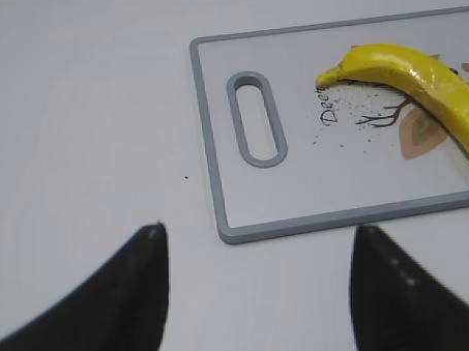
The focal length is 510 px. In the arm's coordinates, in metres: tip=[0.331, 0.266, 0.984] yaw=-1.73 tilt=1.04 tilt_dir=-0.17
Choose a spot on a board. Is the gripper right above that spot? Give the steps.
Board: at (227, 205)
Where the gripper would land: below the picture
Gap right in the picture ≈ -0.016 m
Gap up in the picture ≈ 0.145 m
Picture right, in the arm's axes = (cos(yaw), sin(yaw)) = (cos(-1.73), sin(-1.73)) = (-0.159, -0.987)
Picture up, in the arm's axes = (-sin(yaw), cos(yaw)) = (0.987, -0.159)
Move = gap right × picture right + gap up × picture up = -0.016 × (-0.159, -0.987) + 0.145 × (0.987, -0.159) = (0.146, -0.007) m
Goal = tip + move = (0.331, 0.266) + (0.146, -0.007) = (0.477, 0.259) m
Distance to move = √(0.146² + (-0.007)²) = 0.146 m
Lined up (within 0.02 m)? 0.146 ≥ 0.02, so no
